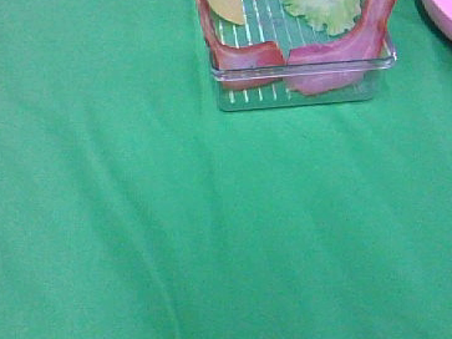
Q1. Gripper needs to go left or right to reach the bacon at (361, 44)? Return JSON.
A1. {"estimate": "right"}

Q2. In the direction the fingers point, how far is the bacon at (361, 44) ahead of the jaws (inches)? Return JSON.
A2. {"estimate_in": 13.9}

